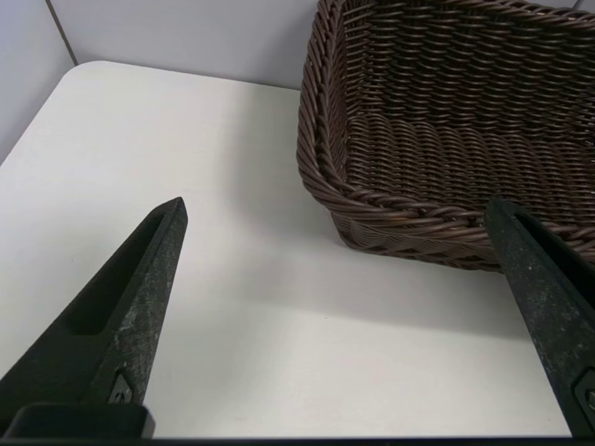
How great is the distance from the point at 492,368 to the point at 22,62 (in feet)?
1.336

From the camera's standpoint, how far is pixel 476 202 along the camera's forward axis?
0.303m

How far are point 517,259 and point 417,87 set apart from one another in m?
0.256

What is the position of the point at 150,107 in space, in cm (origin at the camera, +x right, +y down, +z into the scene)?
(-12.6, -9.9, 34.2)

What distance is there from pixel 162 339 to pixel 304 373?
88 millimetres

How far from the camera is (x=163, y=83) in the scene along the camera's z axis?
1.179ft

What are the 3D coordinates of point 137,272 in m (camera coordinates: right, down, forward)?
(-0.034, 0.011, 0.087)

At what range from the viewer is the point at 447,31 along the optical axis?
28.9 cm

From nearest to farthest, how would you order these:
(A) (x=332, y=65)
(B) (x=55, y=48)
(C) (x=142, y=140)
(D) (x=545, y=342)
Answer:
(D) (x=545, y=342)
(A) (x=332, y=65)
(C) (x=142, y=140)
(B) (x=55, y=48)

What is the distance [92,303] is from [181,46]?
32.3 centimetres

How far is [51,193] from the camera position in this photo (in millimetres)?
289

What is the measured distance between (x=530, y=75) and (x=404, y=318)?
0.213 metres

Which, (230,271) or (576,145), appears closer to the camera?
(230,271)

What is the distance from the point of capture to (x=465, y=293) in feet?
0.899

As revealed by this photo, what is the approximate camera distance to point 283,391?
232 mm

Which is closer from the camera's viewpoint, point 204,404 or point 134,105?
point 204,404

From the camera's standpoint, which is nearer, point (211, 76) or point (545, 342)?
point (545, 342)

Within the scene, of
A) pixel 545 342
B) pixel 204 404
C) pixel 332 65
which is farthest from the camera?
pixel 332 65

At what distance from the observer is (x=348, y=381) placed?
0.780 feet

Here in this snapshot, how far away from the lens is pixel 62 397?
0.201 ft

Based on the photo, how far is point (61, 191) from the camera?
291mm

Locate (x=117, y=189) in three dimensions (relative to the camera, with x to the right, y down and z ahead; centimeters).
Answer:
(-13.3, -2.5, 29.6)

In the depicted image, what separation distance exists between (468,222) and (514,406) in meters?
0.131
